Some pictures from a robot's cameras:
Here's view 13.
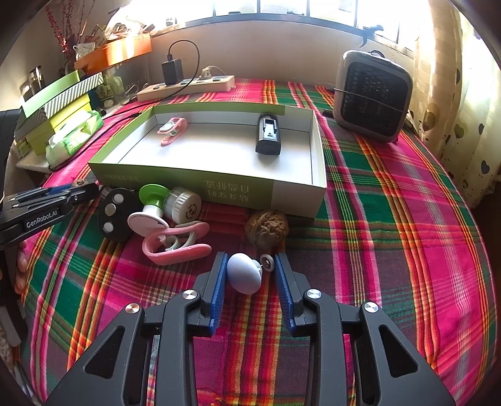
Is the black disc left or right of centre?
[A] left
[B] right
[A]
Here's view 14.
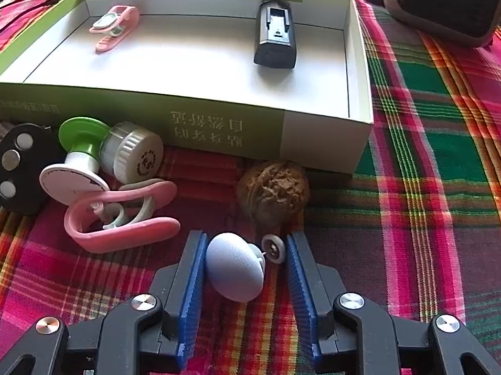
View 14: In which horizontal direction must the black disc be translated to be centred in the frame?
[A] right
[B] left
[A]
